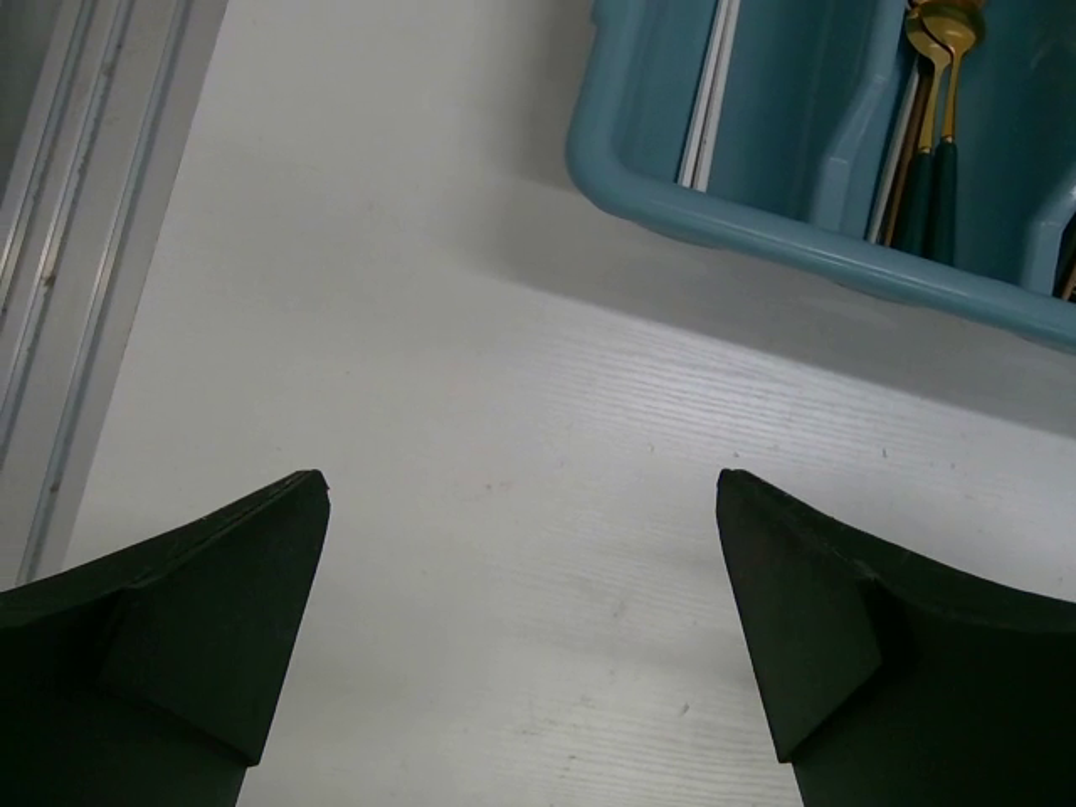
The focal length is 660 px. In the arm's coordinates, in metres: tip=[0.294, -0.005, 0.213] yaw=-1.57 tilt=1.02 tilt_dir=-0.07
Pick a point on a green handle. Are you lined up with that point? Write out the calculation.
Green handle: at (944, 197)
Going straight down, the gripper lands at: (488, 493)
Gap right in the image ≈ 0.255 m
Gap up in the image ≈ 0.166 m
Image right, in the arm's axes = (cos(yaw), sin(yaw)) = (cos(-1.57), sin(-1.57)) = (0.001, -1.000)
Image up, in the arm's axes = (-sin(yaw), cos(yaw)) = (1.000, 0.001)
Move = gap right · image right + gap up · image up = 0.255 · (0.001, -1.000) + 0.166 · (1.000, 0.001) = (0.166, -0.255) m
Target = tip + move = (0.294, -0.005) + (0.166, -0.255) = (0.460, -0.260) m
Distance to move = √(0.166² + (-0.255)²) = 0.304 m
Lined up (within 0.02 m)? 0.304 ≥ 0.02, so no
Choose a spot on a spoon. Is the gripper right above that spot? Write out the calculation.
Spoon: at (954, 24)
Going straight down, the gripper lands at: (488, 493)
Gap right in the image ≈ 0.268 m
Gap up in the image ≈ 0.272 m
Image right, in the arm's axes = (cos(yaw), sin(yaw)) = (cos(-1.57), sin(-1.57)) = (0.001, -1.000)
Image up, in the arm's axes = (-sin(yaw), cos(yaw)) = (1.000, 0.001)
Move = gap right · image right + gap up · image up = 0.268 · (0.001, -1.000) + 0.272 · (1.000, 0.001) = (0.272, -0.268) m
Target = tip + move = (0.294, -0.005) + (0.272, -0.268) = (0.566, -0.273) m
Distance to move = √(0.272² + (-0.268)²) = 0.382 m
Lined up (within 0.02 m)? 0.382 ≥ 0.02, so no
